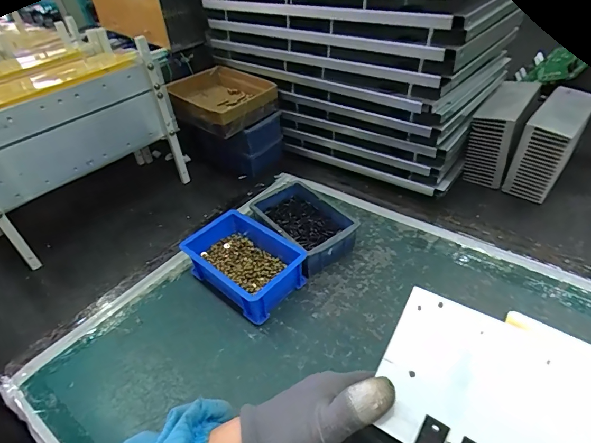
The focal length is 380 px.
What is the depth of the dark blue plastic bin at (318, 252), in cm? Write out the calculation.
Edge pixels: (277, 188), (338, 259)
Real size ~ 13.3 cm
Size in the image = sqrt((338 - 277)**2 + (259 - 188)**2) = 94 px
Depth = focal length * real size / size in the image = 380 * 13.3 / 94 = 53.8 cm
